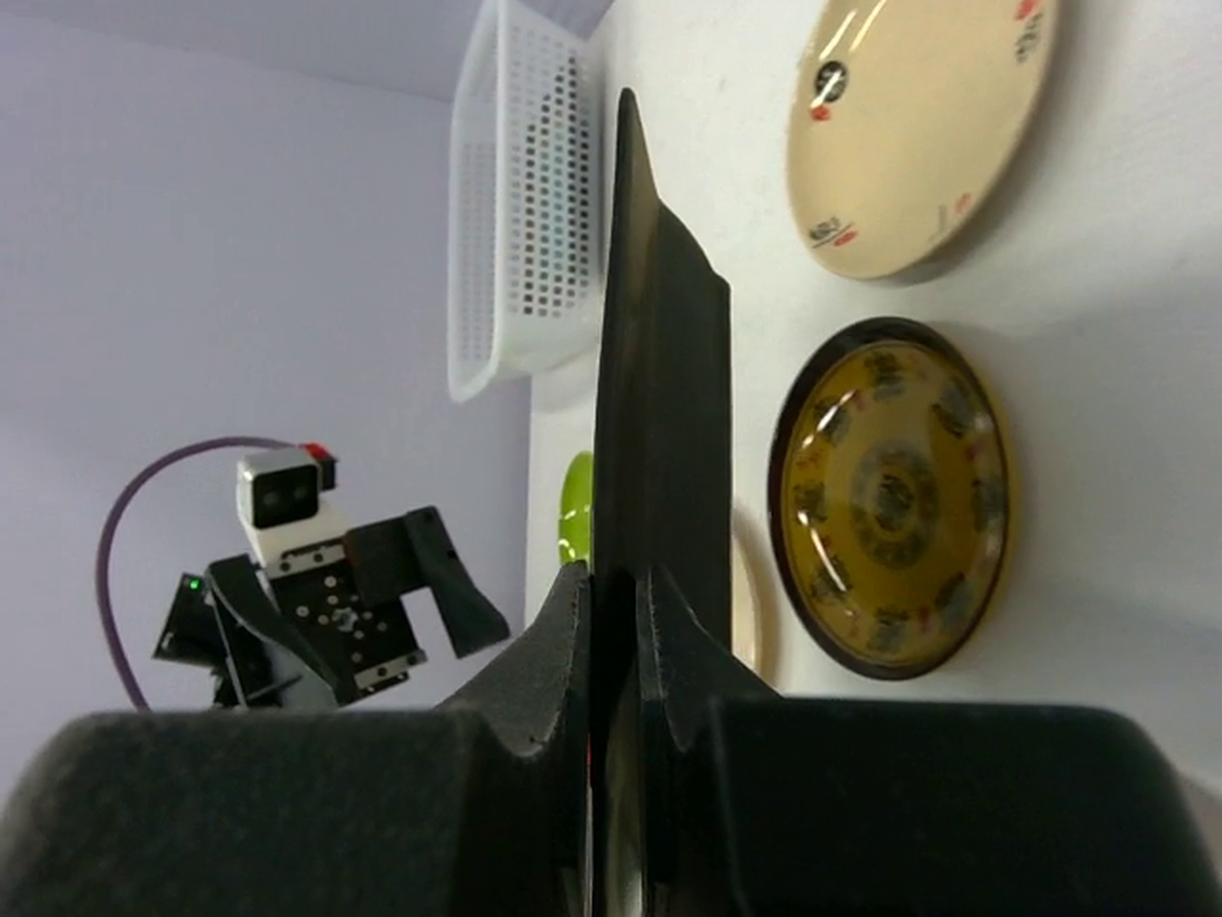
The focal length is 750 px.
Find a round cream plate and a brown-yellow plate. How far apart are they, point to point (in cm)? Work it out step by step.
Round cream plate: at (919, 90), depth ≈ 31.3 cm
Brown-yellow plate: at (888, 472), depth ≈ 32.4 cm
Difference across the image ≈ 16.1 cm
Depth difference = 32.4 - 31.3 = 1.1 cm
Total distance = √(difference across the image² + depth difference²) = √(16.1² + 1.1²) = 16.1 cm
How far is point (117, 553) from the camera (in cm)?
81.6
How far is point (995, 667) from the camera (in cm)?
27.1
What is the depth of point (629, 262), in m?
0.138
